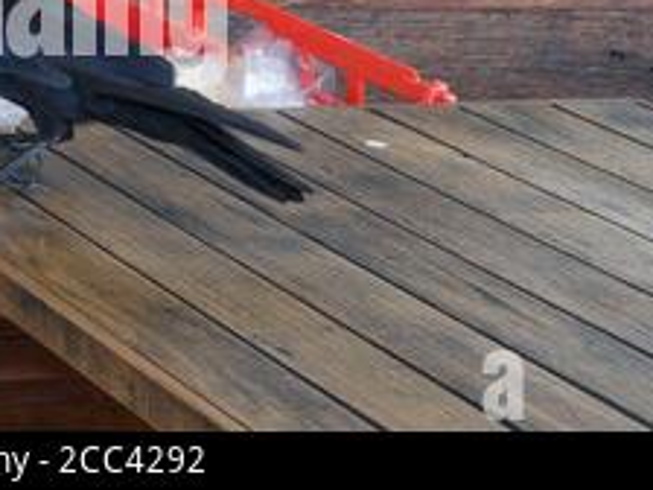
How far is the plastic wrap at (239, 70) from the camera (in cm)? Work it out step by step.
Edge pixels: (175, 75), (326, 75)
True span ~ 24.9 cm
Span in pixels = 326 - 175 = 151 px
Focal length ~ 2880 px
Distance = focal length * true span / span in pixels = 2880 * 24.9 / 151 = 474.9 cm
